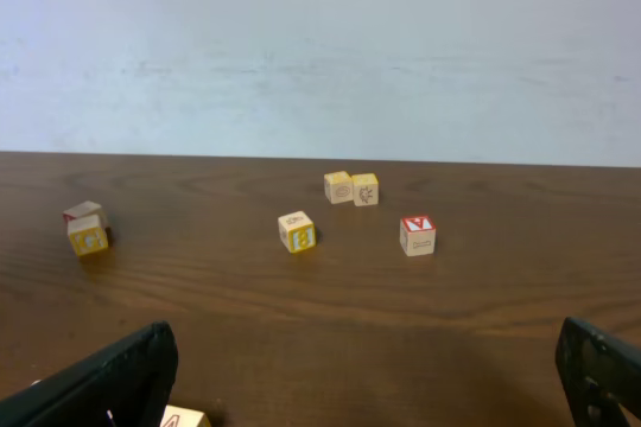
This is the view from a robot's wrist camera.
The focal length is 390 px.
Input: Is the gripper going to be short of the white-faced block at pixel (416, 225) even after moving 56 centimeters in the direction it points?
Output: no
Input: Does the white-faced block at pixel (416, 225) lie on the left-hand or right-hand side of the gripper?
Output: From the hand's current position, the white-faced block at pixel (416, 225) is to the right.
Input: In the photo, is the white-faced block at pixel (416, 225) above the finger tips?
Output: Yes.
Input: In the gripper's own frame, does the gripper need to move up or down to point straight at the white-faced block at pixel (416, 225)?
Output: For pointing at the white-faced block at pixel (416, 225), the required vertical shift in the gripper's frame is down.
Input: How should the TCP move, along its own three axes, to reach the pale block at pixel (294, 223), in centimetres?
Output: The TCP reaches the pale block at pixel (294, 223) after a tool-frame translation of 6.8 centimeters left, 10.5 centimeters down and 28.5 centimeters forward.
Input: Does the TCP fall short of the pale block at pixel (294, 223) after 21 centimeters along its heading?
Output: yes
